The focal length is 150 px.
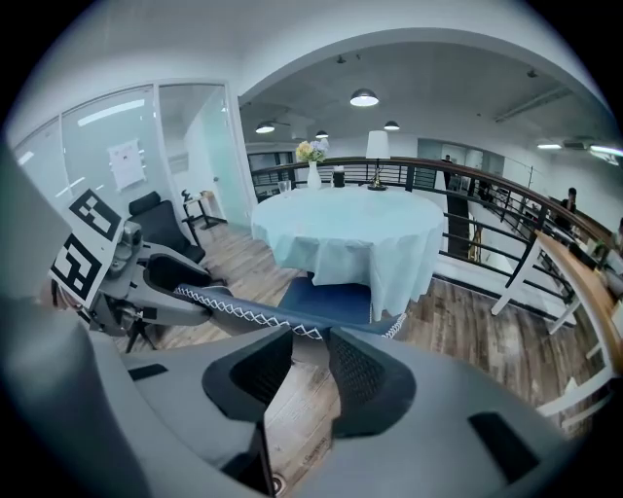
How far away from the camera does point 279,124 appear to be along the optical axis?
3.771 meters

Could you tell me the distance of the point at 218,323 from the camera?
16.1 cm

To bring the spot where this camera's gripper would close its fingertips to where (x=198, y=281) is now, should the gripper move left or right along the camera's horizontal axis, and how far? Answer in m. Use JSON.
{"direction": "left", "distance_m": 0.163}

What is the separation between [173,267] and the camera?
16.3cm

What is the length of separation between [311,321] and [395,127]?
6160 mm

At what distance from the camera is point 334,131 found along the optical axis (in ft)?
15.810

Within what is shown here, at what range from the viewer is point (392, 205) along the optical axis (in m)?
0.588

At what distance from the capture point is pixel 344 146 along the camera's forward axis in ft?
16.511

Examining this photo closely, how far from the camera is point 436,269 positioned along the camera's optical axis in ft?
3.737

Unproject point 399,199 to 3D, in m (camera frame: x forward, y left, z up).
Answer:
(0.677, -0.465, 0.277)

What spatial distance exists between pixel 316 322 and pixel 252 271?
157.2 cm

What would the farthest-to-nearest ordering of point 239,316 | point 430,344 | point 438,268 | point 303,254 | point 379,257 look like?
point 438,268, point 430,344, point 303,254, point 379,257, point 239,316

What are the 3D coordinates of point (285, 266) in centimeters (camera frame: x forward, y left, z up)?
(50.2, 8.6, -4.6)

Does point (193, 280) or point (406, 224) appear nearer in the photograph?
point (193, 280)

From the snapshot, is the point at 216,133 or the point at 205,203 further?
the point at 205,203

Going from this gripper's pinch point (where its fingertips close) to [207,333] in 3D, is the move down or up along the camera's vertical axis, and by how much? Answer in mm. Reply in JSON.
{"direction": "down", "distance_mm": 581}

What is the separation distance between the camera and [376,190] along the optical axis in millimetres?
887

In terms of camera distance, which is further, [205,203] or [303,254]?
[205,203]

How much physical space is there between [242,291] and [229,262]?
660mm

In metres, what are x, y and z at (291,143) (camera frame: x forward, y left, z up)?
(4.501, 0.679, 3.888)

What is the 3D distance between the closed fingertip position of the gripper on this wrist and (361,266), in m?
0.349

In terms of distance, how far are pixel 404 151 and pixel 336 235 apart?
21.864 feet

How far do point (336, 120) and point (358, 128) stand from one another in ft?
3.109

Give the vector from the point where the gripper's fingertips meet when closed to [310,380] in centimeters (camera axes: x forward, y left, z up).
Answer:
(55.0, -0.4, -65.1)

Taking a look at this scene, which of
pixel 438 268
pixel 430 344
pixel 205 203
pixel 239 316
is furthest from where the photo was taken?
pixel 205 203

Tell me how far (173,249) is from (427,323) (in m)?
2.233

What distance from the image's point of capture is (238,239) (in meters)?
2.292
